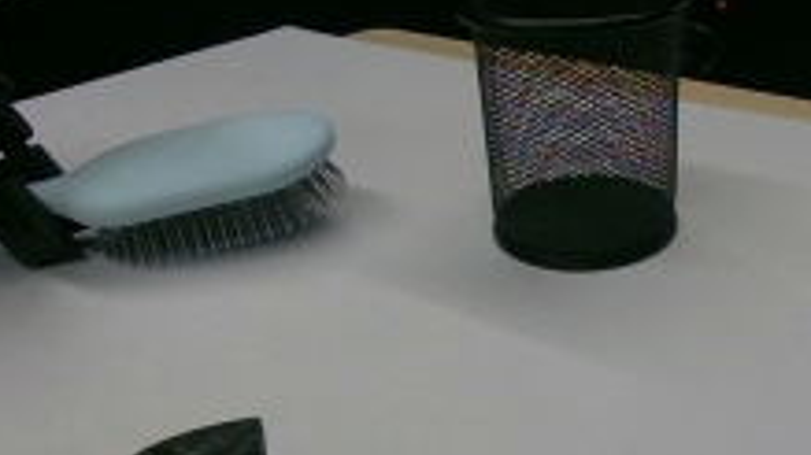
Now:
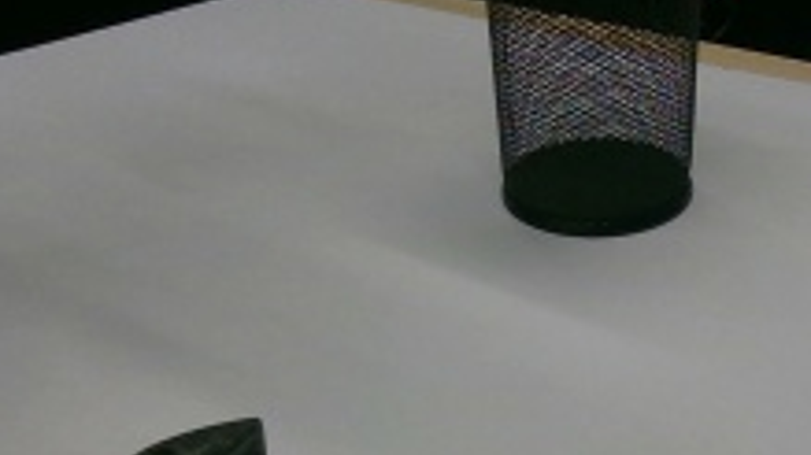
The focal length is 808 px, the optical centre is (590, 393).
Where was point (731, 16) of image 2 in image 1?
[718, 51]
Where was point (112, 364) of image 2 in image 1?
[114, 401]
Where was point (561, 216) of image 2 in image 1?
[549, 251]
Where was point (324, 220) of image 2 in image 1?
[319, 258]
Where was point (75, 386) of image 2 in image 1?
[78, 423]
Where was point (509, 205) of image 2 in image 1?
[500, 241]
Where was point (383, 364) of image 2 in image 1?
[378, 396]
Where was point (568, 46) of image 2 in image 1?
[554, 87]
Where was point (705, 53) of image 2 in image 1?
[688, 91]
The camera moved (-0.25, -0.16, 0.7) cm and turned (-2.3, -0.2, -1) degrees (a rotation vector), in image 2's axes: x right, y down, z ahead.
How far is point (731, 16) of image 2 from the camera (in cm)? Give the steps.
In image 1: (718, 51)
Lens distortion: small
With the camera's turn undone = (718, 51) rotated by (2.3, 0.2, 1) degrees = (730, 14)
Shift in y = 14 − 16 = -2 px, too small to triangulate
Estimated depth ≈ 185.1 cm
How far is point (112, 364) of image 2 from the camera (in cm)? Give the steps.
In image 1: (114, 401)
Lens distortion: small
With the camera's turn undone = (114, 401) rotated by (2.3, 0.2, 1) degrees = (118, 360)
Shift in x = 118 − 112 = 6 px, too small to triangulate
Estimated depth ≈ 26.8 cm
